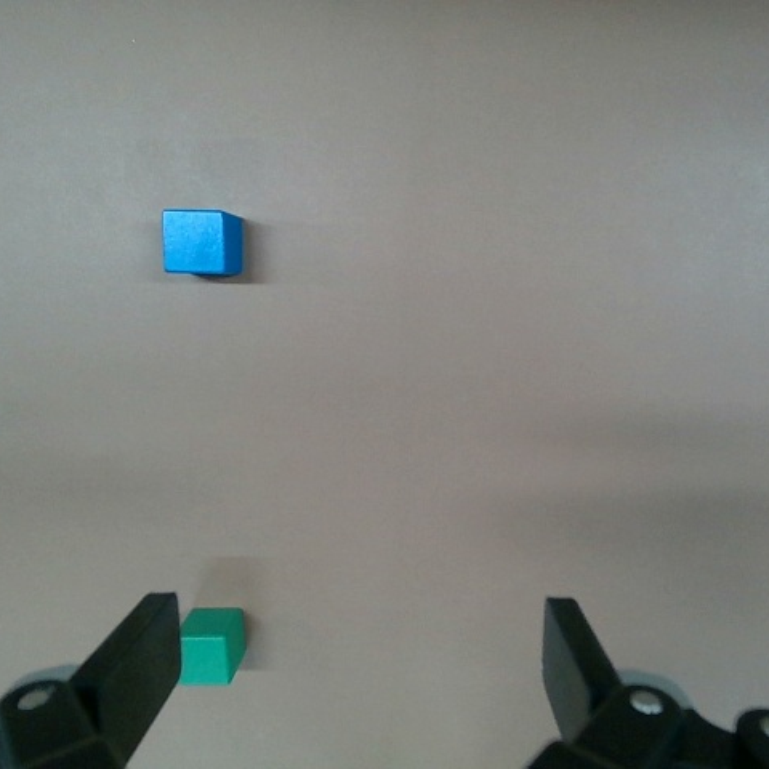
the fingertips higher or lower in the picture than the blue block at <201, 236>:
lower
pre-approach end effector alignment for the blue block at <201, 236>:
6 inches to the left; 5 inches up
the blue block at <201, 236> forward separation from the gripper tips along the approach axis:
13 inches
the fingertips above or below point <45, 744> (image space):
above
